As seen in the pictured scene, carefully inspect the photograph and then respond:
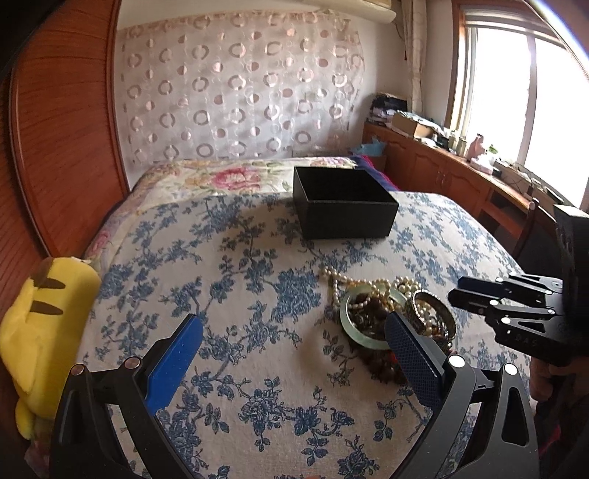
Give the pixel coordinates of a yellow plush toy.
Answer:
(41,324)

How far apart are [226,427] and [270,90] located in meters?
2.191

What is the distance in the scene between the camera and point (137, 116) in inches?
55.86

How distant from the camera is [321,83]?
167.3 cm

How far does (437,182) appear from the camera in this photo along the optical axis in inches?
53.02

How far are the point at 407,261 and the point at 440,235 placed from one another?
12.2cm

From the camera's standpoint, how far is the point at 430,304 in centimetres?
18.0

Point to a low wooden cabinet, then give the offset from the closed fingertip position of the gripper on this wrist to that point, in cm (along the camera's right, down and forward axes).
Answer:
(453,170), offset (106.6, -57.6, 104.3)

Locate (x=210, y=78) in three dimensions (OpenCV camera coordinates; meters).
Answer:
(-0.721, -1.483, 1.437)

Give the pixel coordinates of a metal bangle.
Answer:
(435,304)

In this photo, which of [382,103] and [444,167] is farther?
[382,103]

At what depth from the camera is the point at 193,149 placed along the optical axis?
1812 mm

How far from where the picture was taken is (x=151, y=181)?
102.6cm

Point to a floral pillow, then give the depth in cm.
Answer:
(228, 179), 114.7 cm

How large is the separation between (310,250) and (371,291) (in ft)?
0.331

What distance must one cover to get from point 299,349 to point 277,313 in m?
0.043

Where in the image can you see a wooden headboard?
(63, 129)

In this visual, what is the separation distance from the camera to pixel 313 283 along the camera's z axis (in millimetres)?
241

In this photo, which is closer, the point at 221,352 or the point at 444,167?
the point at 221,352

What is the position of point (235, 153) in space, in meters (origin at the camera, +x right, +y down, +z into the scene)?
(-0.559, -0.918, 1.961)

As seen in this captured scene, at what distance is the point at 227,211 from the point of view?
34.5cm

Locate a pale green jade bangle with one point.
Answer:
[360, 336]
